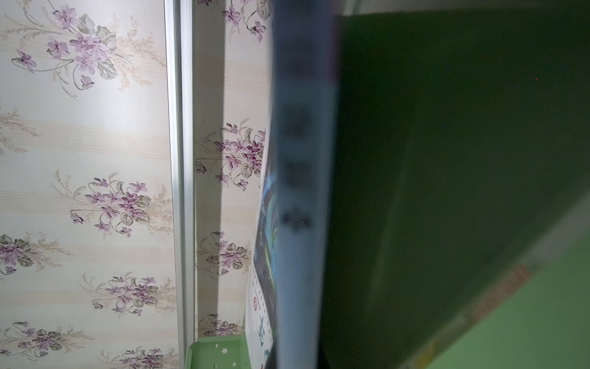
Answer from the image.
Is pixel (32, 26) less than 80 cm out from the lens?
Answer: Yes.
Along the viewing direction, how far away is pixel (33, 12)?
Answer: 32.9 cm.
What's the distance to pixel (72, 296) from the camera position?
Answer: 52.1 cm.
